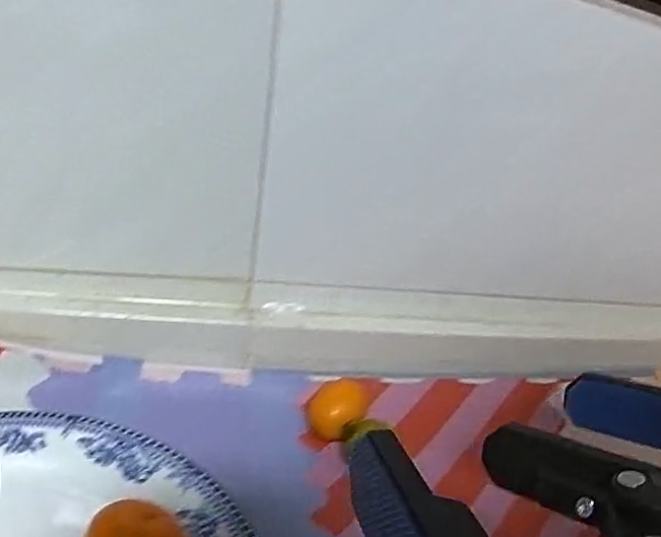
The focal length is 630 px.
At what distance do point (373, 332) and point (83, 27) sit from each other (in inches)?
9.14

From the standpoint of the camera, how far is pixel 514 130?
1.098 ft

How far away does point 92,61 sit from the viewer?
276 millimetres

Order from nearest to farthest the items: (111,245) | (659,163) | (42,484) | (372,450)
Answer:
(372,450), (42,484), (111,245), (659,163)

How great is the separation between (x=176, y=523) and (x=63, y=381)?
12.9 cm

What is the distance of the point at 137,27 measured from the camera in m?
0.273

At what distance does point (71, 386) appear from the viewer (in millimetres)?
324

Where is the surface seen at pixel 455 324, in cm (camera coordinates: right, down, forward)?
(8.0, 3.4, 38.9)

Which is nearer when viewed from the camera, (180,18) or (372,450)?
(372,450)

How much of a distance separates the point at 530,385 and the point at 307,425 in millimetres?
158

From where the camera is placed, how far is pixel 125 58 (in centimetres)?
27.9

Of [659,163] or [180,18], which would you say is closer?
[180,18]

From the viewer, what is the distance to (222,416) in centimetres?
33.5

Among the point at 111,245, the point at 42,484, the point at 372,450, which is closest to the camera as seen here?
the point at 372,450

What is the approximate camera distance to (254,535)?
261mm

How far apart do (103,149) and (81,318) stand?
0.325 ft

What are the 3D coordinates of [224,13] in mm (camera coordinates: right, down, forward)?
(-46, -122, 277)

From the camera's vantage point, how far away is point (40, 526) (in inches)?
9.73

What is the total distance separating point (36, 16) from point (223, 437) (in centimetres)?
23.9

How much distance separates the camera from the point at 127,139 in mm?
300

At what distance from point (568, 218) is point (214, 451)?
0.822 feet

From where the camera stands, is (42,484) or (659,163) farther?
(659,163)

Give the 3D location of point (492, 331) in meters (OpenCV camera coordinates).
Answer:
(0.105, 0.039, 0.390)
